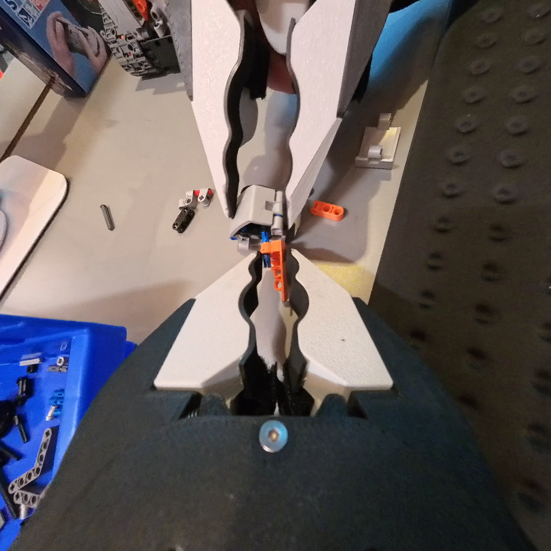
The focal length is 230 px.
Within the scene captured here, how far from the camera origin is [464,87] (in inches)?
5.68

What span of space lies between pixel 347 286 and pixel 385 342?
0.078 metres

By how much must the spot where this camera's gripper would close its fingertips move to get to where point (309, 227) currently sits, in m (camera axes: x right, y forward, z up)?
(0.025, 0.018, 0.020)

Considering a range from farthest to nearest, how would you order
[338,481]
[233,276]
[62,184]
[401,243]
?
[62,184]
[401,243]
[233,276]
[338,481]

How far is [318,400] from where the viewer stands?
72 mm

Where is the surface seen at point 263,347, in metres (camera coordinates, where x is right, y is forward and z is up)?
(-0.008, 0.156, -0.049)

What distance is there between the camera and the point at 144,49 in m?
0.244

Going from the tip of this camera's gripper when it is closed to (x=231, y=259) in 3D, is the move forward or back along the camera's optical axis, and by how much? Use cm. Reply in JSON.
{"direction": "forward", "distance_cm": 2.9}

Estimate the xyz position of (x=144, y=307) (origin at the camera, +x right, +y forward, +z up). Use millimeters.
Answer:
(-109, 192, -27)

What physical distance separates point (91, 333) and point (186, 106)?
0.789 feet

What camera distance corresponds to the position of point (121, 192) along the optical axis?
23.8cm

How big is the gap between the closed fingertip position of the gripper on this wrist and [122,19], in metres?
0.273

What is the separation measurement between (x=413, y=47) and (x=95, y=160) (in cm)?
33.2

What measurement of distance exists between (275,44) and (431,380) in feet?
0.558

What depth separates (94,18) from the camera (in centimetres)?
29.1

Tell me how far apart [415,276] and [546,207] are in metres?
0.069

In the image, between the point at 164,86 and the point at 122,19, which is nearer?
the point at 122,19

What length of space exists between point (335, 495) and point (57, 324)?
15.1 cm

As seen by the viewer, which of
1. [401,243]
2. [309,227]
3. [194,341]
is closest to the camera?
[194,341]

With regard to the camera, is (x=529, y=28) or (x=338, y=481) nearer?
(x=338, y=481)

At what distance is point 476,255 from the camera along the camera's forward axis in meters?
0.118

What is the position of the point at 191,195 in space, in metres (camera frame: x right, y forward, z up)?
(-0.073, 0.201, 0.070)

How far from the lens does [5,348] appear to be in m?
0.154

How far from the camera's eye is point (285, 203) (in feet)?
0.482

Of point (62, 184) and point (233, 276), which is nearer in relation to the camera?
point (233, 276)

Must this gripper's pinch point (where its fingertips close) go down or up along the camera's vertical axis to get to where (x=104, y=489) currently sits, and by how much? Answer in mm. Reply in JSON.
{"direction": "down", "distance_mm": 54}

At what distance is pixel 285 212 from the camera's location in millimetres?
147
